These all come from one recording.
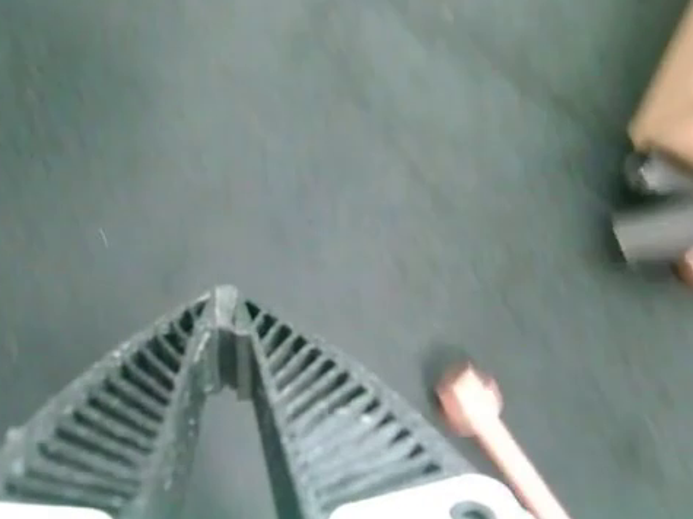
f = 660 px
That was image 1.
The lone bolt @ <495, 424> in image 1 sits 0.205 m from the camera.
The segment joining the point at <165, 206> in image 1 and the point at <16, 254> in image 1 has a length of 0.049 m.
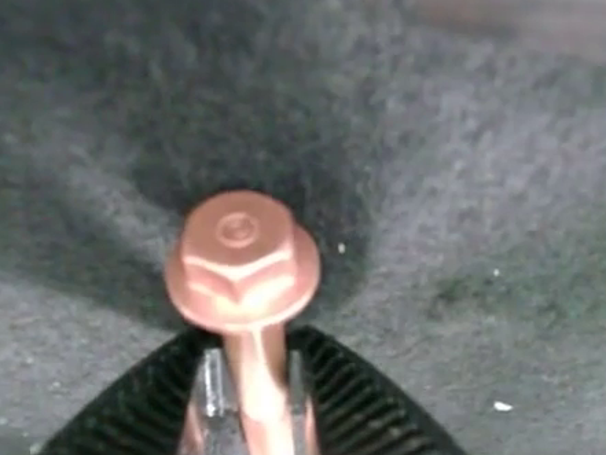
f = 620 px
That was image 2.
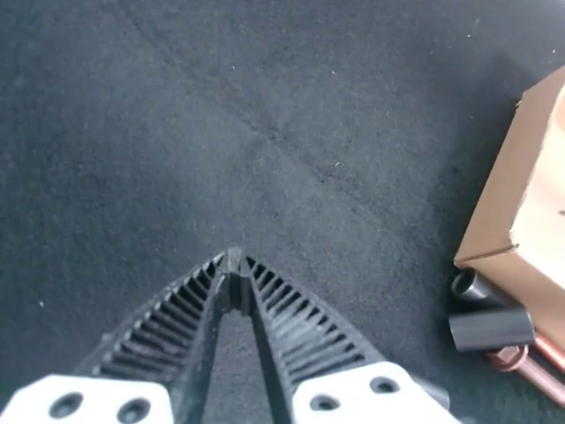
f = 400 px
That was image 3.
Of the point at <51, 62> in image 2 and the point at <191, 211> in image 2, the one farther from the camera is the point at <191, 211> in image 2.
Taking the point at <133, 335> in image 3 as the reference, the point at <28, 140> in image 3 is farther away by 0.126 m.
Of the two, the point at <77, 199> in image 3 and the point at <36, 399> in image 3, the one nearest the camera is the point at <36, 399> in image 3.
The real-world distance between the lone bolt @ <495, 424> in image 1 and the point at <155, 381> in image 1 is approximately 0.128 m.
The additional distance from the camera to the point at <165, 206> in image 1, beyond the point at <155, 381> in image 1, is 0.106 m.
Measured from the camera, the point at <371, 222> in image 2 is 0.105 m away.
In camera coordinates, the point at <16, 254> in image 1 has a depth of 0.206 m.
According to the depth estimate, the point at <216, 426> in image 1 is 0.206 m from the camera.
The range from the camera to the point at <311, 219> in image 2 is 0.105 m.
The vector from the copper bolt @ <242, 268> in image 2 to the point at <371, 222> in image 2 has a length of 0.029 m.
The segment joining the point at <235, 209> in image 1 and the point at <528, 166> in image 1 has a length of 0.100 m.
